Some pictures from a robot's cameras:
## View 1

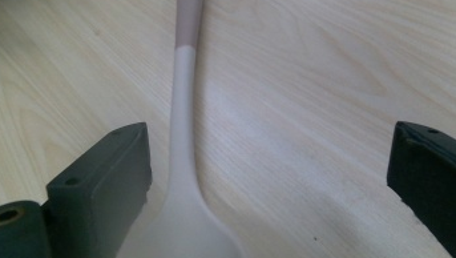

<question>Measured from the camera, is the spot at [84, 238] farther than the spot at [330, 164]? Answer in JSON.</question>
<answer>{"value": false}</answer>
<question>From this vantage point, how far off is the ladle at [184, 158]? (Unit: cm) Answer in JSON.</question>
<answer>{"value_cm": 16.8}</answer>
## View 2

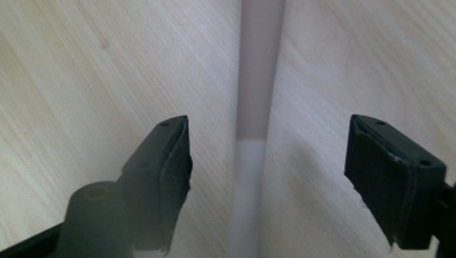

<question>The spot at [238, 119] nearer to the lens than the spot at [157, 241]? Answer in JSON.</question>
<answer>{"value": false}</answer>
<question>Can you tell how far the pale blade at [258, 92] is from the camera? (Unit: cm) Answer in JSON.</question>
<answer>{"value_cm": 14.6}</answer>
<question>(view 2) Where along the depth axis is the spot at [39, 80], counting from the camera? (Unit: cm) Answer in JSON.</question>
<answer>{"value_cm": 15.8}</answer>
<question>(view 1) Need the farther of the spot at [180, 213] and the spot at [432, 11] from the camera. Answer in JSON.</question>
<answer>{"value": "spot at [432, 11]"}</answer>
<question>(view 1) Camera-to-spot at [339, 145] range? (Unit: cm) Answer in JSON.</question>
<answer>{"value_cm": 16.0}</answer>
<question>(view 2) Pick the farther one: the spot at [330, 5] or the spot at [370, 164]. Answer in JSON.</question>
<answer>{"value": "spot at [330, 5]"}</answer>
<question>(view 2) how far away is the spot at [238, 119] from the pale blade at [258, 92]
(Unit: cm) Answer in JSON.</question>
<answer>{"value_cm": 1.7}</answer>
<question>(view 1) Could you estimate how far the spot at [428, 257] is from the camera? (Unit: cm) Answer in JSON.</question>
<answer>{"value_cm": 13.1}</answer>
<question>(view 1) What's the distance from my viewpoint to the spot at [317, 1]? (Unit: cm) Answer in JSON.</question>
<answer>{"value_cm": 20.7}</answer>
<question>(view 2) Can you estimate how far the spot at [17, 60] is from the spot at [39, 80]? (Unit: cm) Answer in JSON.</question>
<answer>{"value_cm": 1.8}</answer>
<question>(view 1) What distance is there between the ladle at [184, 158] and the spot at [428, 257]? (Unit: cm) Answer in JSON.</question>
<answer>{"value_cm": 13.1}</answer>
